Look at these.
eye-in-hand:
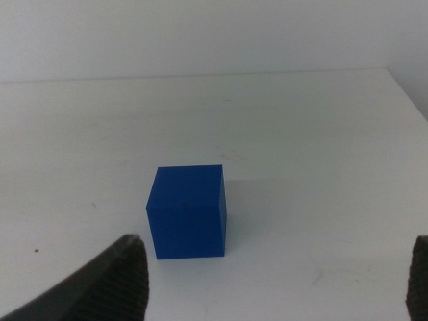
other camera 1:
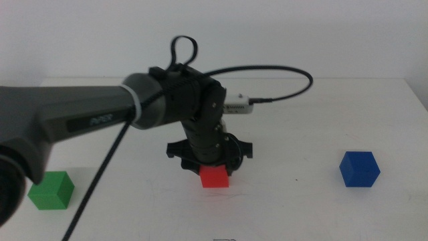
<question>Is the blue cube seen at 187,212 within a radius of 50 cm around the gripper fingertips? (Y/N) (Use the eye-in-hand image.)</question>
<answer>Y</answer>
